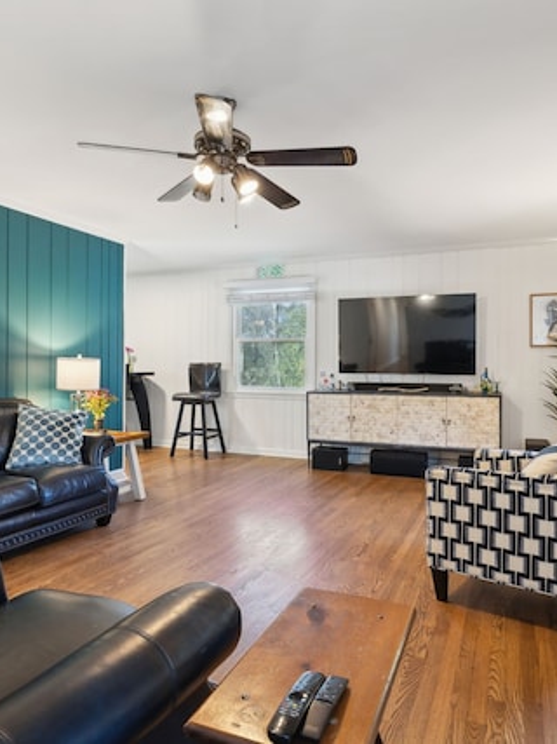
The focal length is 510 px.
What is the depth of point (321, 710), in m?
1.034
